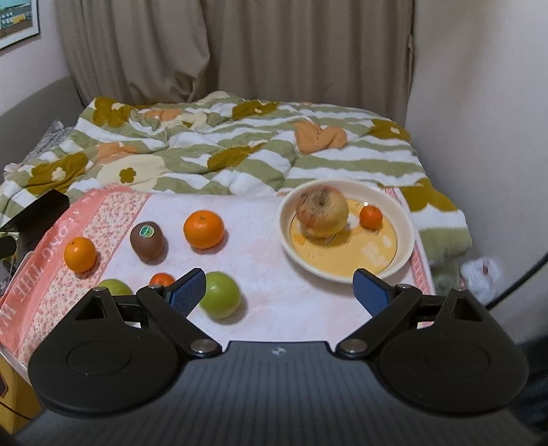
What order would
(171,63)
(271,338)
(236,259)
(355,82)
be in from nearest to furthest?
(271,338), (236,259), (171,63), (355,82)

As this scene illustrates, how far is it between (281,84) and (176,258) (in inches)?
51.54

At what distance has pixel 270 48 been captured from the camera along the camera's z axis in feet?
3.99

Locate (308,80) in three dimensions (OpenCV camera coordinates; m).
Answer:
(0.175, -0.741, 1.317)

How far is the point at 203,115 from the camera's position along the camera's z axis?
1121 mm

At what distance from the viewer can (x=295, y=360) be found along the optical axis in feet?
0.17

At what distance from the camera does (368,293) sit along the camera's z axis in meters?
0.11

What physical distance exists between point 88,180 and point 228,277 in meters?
0.86

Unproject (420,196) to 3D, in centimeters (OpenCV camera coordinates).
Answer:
(35.4, -3.5, 56.5)

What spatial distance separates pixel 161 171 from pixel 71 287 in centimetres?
59.3

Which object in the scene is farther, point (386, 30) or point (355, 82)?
point (355, 82)

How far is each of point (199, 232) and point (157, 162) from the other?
622 mm

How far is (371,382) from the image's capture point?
0.140 ft

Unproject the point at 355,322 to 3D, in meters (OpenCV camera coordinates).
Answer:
(0.093, 0.132, 0.273)

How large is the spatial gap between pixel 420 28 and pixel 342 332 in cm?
137.5

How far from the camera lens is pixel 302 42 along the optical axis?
116.3cm

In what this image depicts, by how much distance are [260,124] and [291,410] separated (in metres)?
1.12

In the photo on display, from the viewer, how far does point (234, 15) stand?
105.3cm

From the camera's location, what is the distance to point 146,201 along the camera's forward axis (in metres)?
0.44

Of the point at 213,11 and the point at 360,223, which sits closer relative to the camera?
the point at 360,223

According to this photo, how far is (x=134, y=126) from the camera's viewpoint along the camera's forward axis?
99.2 centimetres

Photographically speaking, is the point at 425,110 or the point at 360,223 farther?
the point at 425,110

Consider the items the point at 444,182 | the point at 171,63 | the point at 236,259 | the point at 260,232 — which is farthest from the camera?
the point at 171,63
